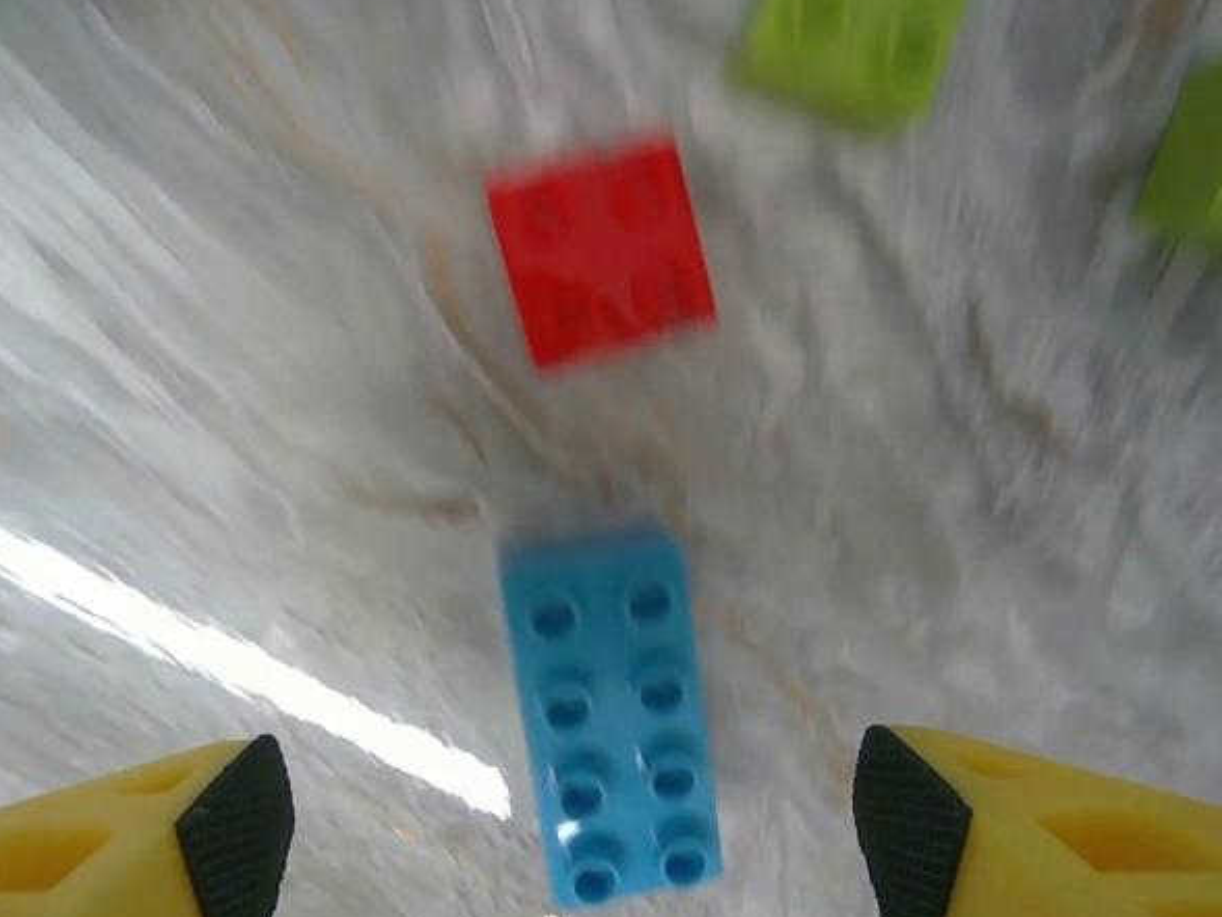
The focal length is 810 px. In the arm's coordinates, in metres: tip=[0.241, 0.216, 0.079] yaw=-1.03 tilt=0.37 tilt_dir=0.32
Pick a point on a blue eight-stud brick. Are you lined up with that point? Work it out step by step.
Blue eight-stud brick: at (611, 718)
Spot straight below the gripper: (546, 654)
Offset right in the picture ≈ 0.012 m
Offset up in the picture ≈ -0.013 m
Picture right, in the arm's axes = (cos(yaw), sin(yaw)) = (cos(-1.03), sin(-1.03)) = (0.515, -0.857)
Picture up, in the arm's axes = (-sin(yaw), cos(yaw)) = (0.857, 0.515)
Move = offset right · picture right + offset up · picture up = 0.012 · (0.515, -0.857) + (-0.013) · (0.857, 0.515) = (-0.005, -0.017) m
New position = tip + move = (0.241, 0.216) + (-0.005, -0.017) = (0.236, 0.199) m
Length of the move = √((-0.005)² + (-0.017)²) = 0.018 m
Lined up (within 0.02 m)? 0.018 < 0.02, so yes
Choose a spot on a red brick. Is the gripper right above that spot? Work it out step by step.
Red brick: at (600, 252)
Spot straight below the gripper: (546, 654)
Offset right in the picture ≈ 0.010 m
Offset up in the picture ≈ 0.067 m
Picture right, in the arm's axes = (cos(yaw), sin(yaw)) = (cos(-1.03), sin(-1.03)) = (0.515, -0.857)
Picture up, in the arm's axes = (-sin(yaw), cos(yaw)) = (0.857, 0.515)
Move = offset right · picture right + offset up · picture up = 0.010 · (0.515, -0.857) + 0.067 · (0.857, 0.515) = (0.063, 0.026) m
New position = tip + move = (0.241, 0.216) + (0.063, 0.026) = (0.304, 0.242) m
Length of the move = √(0.063² + 0.026²) = 0.068 m
Lined up (within 0.02 m)? 0.068 ≥ 0.02, so no
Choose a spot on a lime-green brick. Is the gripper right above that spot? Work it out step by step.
Lime-green brick: at (853, 40)
Spot straight below the gripper: (546, 654)
Offset right in the picture ≈ 0.050 m
Offset up in the picture ≈ 0.099 m
Picture right, in the arm's axes = (cos(yaw), sin(yaw)) = (cos(-1.03), sin(-1.03)) = (0.515, -0.857)
Picture up, in the arm's axes = (-sin(yaw), cos(yaw)) = (0.857, 0.515)
Move = offset right · picture right + offset up · picture up = 0.050 · (0.515, -0.857) + 0.099 · (0.857, 0.515) = (0.111, 0.008) m
New position = tip + move = (0.241, 0.216) + (0.111, 0.008) = (0.352, 0.224) m
Length of the move = √(0.111² + 0.008²) = 0.111 m
Lined up (within 0.02 m)? 0.111 ≥ 0.02, so no
